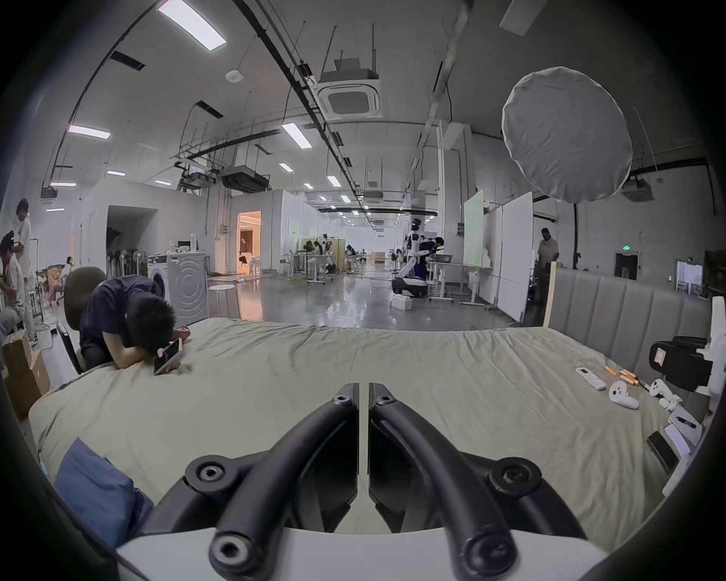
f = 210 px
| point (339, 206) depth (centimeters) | 733 |
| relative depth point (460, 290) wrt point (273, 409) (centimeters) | 417 |
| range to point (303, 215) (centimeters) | 738 |
